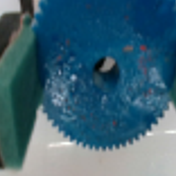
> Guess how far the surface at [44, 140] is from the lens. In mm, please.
355 millimeters
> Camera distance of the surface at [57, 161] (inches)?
14.7 inches
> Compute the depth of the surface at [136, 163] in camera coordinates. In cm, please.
37.5 centimeters
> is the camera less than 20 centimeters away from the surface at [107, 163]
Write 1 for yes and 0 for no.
0
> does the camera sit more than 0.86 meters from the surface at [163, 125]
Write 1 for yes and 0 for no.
0
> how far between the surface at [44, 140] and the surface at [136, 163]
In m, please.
0.222 meters
